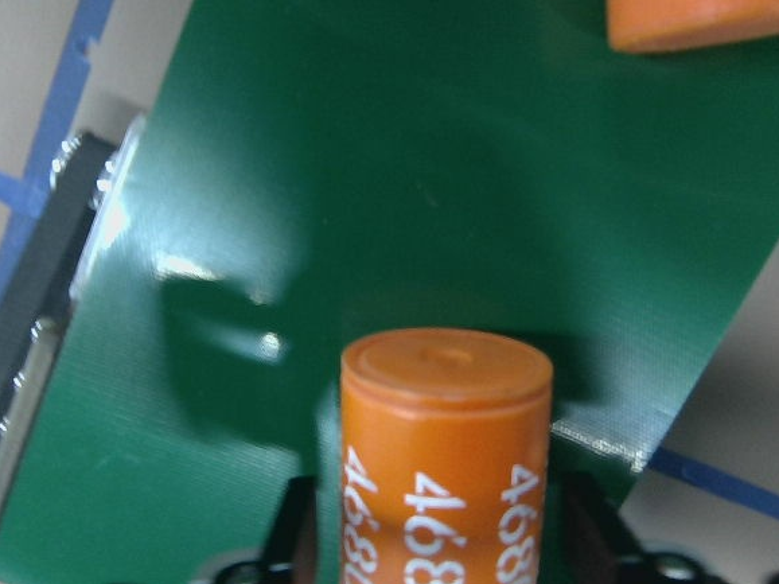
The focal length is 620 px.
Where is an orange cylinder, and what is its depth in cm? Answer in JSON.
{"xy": [446, 407], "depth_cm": 11.7}
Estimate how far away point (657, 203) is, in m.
0.15
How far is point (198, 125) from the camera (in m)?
0.14
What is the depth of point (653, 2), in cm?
12.6
